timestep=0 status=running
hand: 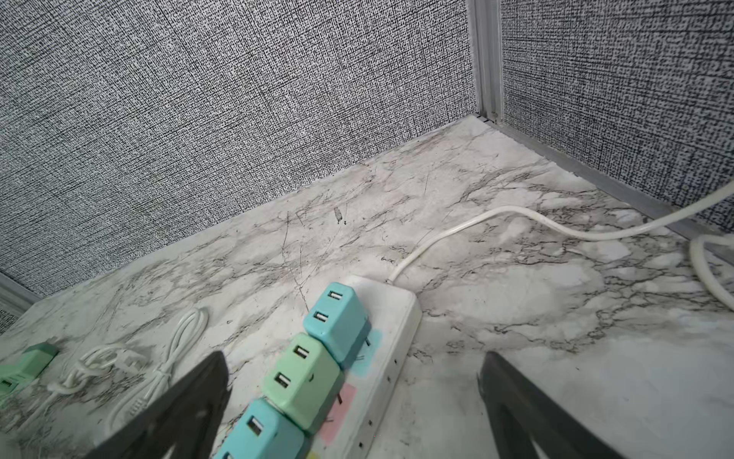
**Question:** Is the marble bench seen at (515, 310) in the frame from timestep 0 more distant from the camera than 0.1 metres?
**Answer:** Yes

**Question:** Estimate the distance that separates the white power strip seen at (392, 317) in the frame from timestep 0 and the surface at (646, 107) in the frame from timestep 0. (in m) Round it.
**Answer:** 0.34 metres

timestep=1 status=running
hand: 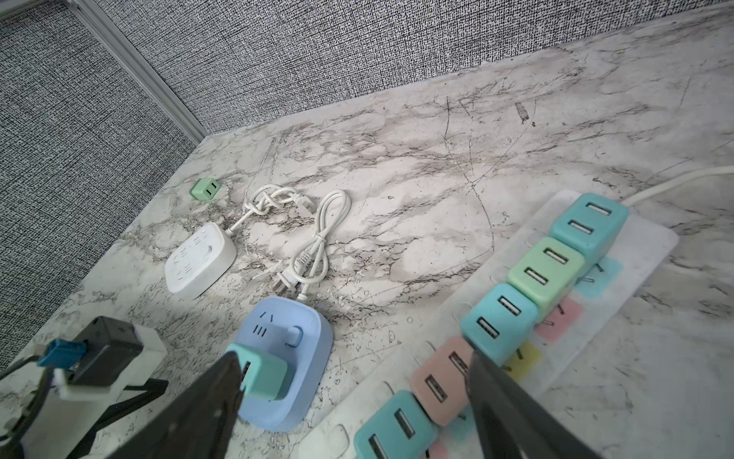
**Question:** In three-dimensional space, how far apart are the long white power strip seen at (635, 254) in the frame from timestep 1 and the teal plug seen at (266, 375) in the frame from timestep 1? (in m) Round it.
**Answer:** 0.28 metres

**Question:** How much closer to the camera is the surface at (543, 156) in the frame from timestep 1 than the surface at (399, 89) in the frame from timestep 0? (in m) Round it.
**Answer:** 0.21 metres

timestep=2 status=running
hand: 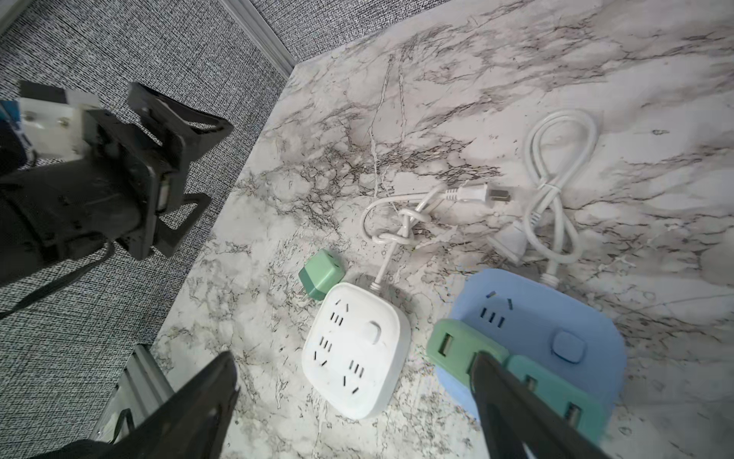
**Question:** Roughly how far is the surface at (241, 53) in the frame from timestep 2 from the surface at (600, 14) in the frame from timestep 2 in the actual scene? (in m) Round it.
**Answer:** 0.71 metres

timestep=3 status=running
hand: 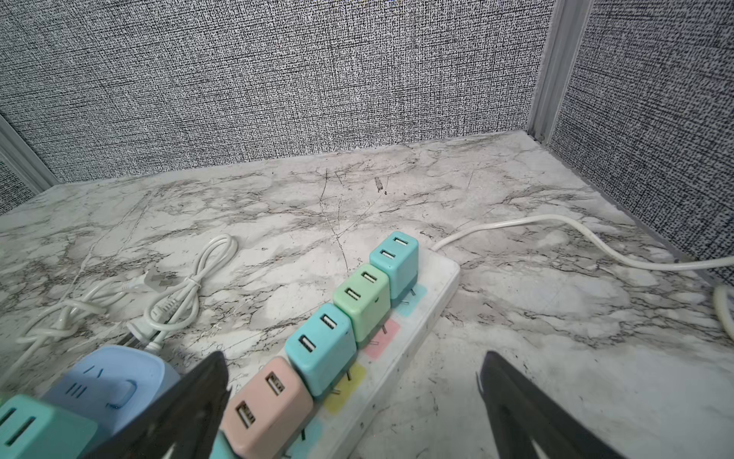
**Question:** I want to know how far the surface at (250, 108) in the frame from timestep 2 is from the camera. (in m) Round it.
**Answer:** 0.67 metres

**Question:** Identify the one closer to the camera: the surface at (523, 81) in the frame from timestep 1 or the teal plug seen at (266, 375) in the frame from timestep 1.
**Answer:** The teal plug seen at (266, 375) in the frame from timestep 1

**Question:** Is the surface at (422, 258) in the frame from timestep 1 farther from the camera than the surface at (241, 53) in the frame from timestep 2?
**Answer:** No

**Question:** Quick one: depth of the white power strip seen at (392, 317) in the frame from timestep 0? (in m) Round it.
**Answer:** 0.22 metres

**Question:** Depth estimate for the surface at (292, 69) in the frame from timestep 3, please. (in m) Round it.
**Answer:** 0.52 metres

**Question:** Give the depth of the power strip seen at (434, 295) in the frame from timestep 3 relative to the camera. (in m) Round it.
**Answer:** 0.23 metres

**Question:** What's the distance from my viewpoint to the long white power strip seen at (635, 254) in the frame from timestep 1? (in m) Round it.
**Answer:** 0.18 metres

